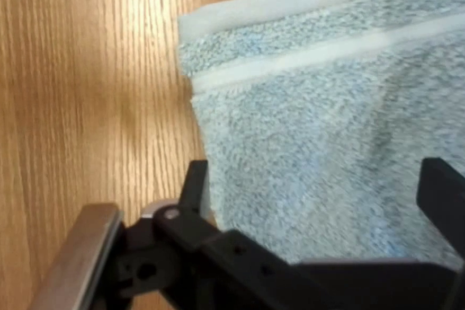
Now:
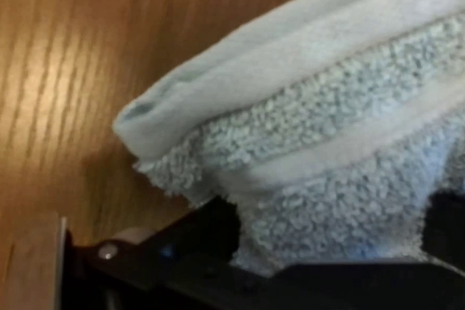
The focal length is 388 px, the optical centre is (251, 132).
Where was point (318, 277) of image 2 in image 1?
on the gripper
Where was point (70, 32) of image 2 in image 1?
out of view
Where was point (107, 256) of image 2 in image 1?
on the gripper
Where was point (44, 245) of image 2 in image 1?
on the gripper
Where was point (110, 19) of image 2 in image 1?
out of view
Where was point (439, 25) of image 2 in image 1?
out of view
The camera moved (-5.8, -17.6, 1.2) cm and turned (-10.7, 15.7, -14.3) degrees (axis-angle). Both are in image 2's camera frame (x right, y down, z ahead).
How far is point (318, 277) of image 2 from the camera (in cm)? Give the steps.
Same point in image 1: it moves with the camera, so can't triangulate
Depth ≈ 8.9 cm
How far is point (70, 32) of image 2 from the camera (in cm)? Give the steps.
Same point in image 1: out of view, so can't triangulate
Depth ≈ 11.3 cm
